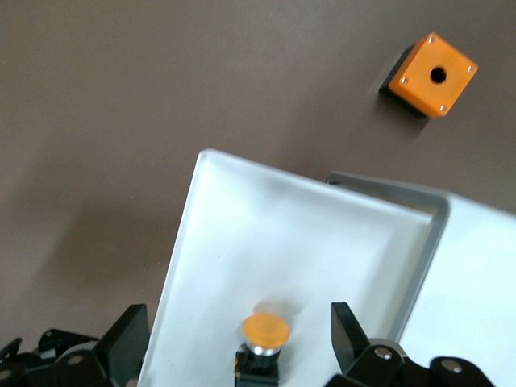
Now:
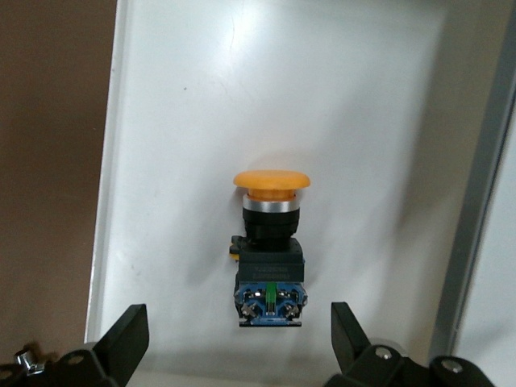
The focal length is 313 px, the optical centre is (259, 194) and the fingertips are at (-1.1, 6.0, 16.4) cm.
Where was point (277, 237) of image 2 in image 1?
[264, 368]
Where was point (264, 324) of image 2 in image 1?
out of view
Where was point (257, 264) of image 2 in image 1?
[250, 381]
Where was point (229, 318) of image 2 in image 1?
out of view
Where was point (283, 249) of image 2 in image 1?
[267, 374]
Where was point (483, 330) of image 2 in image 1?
out of view
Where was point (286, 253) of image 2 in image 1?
[268, 377]
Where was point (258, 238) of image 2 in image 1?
[252, 367]
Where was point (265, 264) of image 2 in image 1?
[255, 382]
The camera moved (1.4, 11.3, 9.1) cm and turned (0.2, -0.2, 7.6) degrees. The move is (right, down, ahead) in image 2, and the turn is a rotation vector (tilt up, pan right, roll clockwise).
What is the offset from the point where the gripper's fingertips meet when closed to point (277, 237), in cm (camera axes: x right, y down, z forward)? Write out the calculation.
Match in image 1: (264, 368)
Lens distortion: small
Corrected for the turn = (264, 368) rotated by (-0.2, 0.2, -7.6) degrees = (288, 367)
Parallax in y = 367 − 237 = 130 px
Pixels from centre = 367 − 194 = 173 px
Depth = (focal length × move down − pixels from centre × move ahead) / parallax = (313 × 11.3 − 173 × 9.1) / 130 = (3536.9 − 1574.3) / 130 = 1962.6 / 130 = 15.1 cm
Right of the camera = (x − centre x) × depth / focal length = (277 − 259) × 15.1 / 313 = 0.9 cm
Down from the camera = (y − centre y) × depth / focal length = (237 − 194) × 15.1 / 313 = 2.1 cm
Offset = (right, down, depth) − fingertips = (0.9, 2.1, 15.1) − (-1.1, 6.0, 16.4) = (2.0, -3.9, -1.3) cm
Between the fingers? no
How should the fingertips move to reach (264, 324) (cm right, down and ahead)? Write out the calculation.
Match in image 1: out of view, so can't triangulate
Depth ≈ 15.5 cm
Right of the camera = (x − centre x) × depth / focal length = (264 − 259) × 15.5 / 313 = 0.2 cm
Down from the camera = (y − centre y) × depth / focal length = (324 − 194) × 15.5 / 313 = 6.4 cm
Offset = (right, down, depth) − fingertips = (0.2, 6.4, 15.5) − (-1.1, 6.0, 16.4) = (1.3, 0.4, -0.9) cm
Between the fingers? yes
